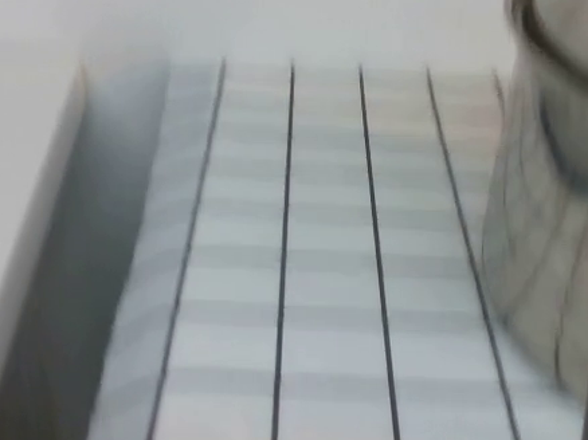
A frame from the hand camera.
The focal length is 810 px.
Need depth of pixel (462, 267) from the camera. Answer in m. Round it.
0.42
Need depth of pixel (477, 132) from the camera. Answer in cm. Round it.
53
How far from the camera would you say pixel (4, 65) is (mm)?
598
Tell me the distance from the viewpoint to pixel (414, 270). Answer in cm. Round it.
41
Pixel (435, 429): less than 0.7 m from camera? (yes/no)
yes
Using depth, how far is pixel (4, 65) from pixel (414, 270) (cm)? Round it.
35
